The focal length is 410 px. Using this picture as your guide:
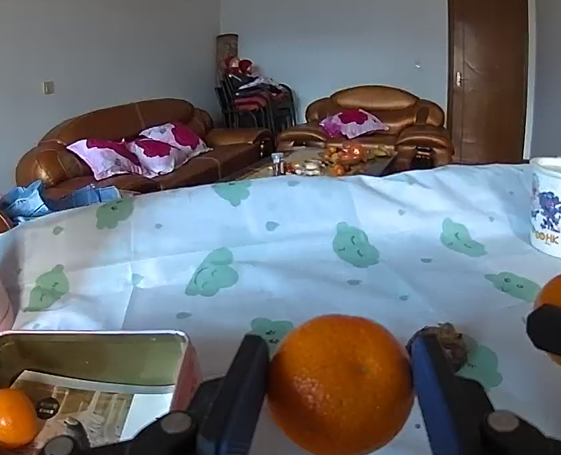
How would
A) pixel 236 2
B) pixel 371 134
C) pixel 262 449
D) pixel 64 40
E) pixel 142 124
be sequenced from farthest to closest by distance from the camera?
1. pixel 236 2
2. pixel 371 134
3. pixel 142 124
4. pixel 64 40
5. pixel 262 449

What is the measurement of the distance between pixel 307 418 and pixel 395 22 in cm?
445.3

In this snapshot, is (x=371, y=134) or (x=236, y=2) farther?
(x=236, y=2)

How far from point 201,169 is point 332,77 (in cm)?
219.1

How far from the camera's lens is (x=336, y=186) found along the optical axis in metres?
0.45

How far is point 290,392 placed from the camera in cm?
10.6

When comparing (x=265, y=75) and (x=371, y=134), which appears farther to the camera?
(x=265, y=75)

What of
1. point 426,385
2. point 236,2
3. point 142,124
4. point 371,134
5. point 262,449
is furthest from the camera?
point 236,2

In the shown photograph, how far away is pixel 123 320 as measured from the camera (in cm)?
31.5

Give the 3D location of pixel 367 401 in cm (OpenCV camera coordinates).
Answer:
(2.2, 4.7, 10.1)

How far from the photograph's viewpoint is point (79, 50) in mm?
2645

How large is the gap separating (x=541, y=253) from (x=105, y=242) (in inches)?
18.38

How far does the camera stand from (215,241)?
0.41 metres

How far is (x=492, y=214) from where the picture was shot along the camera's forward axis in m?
0.44

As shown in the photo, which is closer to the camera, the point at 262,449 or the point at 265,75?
the point at 262,449

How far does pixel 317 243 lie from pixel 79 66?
3.04 m

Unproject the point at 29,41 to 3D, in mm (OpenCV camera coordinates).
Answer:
(-1774, -1267, 2187)

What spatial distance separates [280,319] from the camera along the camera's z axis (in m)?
0.31

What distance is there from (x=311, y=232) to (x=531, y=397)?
0.28 metres

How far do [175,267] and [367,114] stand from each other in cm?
340.4

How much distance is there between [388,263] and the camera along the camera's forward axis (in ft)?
1.26

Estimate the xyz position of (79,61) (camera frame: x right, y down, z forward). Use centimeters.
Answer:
(-158.5, -126.6, 266.4)

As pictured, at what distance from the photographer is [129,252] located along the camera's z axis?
39.1 cm
